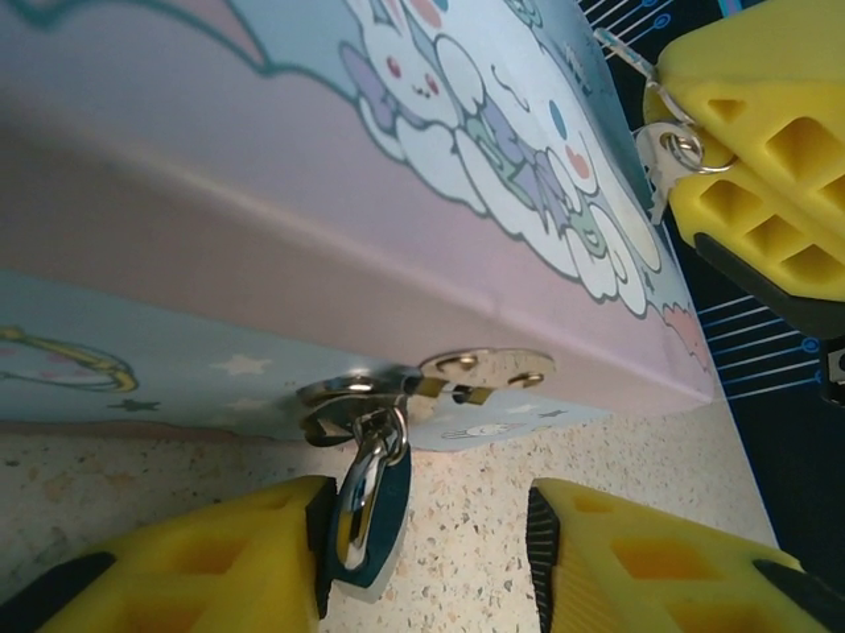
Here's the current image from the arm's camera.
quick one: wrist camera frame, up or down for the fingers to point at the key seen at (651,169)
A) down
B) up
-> B)
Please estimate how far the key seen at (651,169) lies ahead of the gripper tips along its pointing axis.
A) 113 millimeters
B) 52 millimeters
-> B)
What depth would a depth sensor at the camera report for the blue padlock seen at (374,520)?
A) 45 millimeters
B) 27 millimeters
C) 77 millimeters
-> C)
